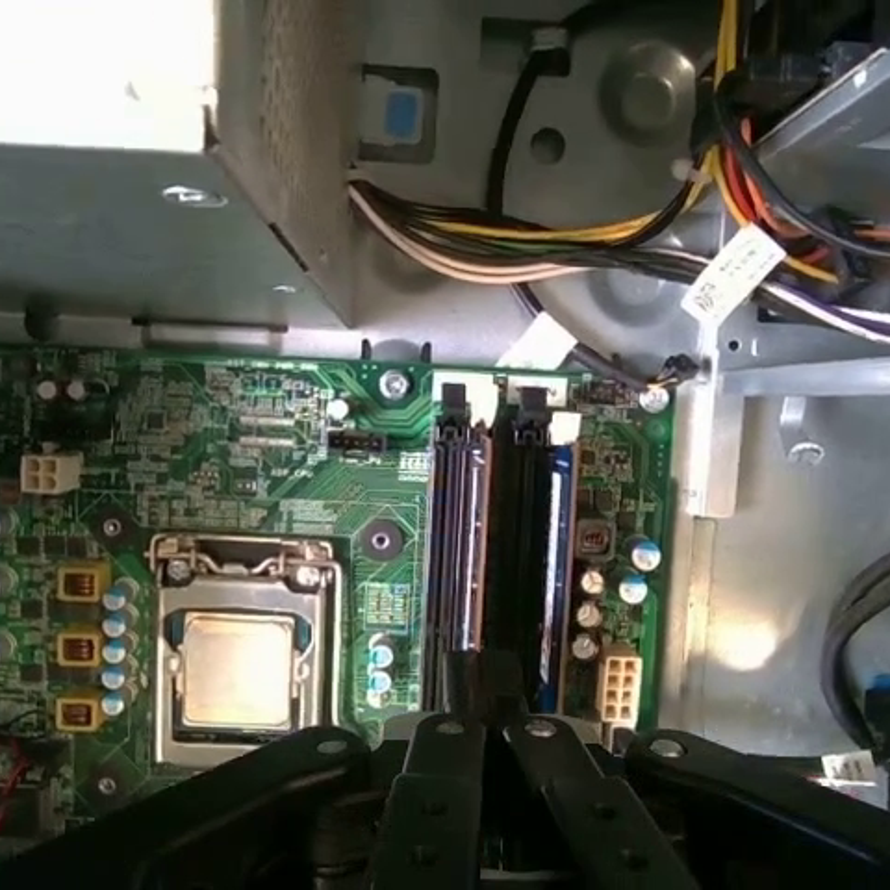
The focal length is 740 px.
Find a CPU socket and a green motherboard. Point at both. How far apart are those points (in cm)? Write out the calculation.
CPU socket: pixel (249, 607), depth ≈ 20.1 cm
Green motherboard: pixel (117, 566), depth ≈ 20.3 cm
Difference across the image ≈ 3.9 cm
Depth difference = 20.3 − 20.1 = 0.2 cm
Distance = √(difference across the image² + depth difference²) = √(3.9² + 0.2²) = 3.9 cm
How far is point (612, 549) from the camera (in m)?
0.20
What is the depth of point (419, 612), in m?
0.21
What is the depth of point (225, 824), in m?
0.09
